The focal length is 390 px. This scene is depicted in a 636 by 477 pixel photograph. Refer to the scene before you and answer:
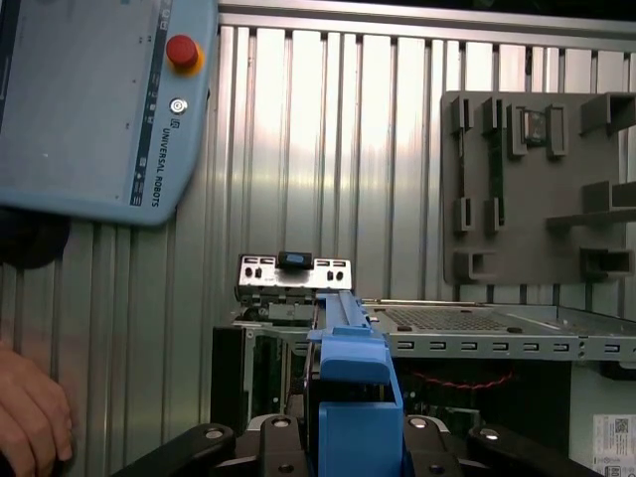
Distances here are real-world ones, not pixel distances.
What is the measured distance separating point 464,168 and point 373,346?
1.212ft

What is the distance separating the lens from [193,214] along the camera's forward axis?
1.402ft

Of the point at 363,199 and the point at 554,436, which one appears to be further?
the point at 363,199

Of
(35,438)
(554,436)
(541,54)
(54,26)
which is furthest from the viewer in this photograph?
(541,54)

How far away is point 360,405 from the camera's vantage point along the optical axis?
0.333 ft

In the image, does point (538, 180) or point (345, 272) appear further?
point (538, 180)

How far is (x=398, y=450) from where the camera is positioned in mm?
101

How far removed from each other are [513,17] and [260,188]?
354 millimetres

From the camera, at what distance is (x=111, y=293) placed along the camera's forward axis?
42.1 cm

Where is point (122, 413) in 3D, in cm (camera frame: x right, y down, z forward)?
(-21.1, 18.4, 42.0)

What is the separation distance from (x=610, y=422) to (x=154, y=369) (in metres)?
0.42

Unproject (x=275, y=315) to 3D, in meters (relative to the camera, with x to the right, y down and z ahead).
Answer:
(-0.033, 0.056, 0.306)

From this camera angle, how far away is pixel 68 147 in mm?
392

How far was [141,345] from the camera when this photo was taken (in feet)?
1.39

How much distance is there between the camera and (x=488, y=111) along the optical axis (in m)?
0.43

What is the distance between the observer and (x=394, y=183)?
1.445 feet

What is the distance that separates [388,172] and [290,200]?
0.11m

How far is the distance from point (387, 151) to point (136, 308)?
325mm

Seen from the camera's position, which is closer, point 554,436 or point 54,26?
point 554,436

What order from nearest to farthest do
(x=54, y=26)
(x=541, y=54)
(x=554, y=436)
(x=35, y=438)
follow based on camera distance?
(x=554, y=436)
(x=35, y=438)
(x=54, y=26)
(x=541, y=54)

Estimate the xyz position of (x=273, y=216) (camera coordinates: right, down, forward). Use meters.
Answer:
(-0.049, -0.030, 0.433)

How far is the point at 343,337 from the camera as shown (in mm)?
114

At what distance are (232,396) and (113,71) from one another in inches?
13.51
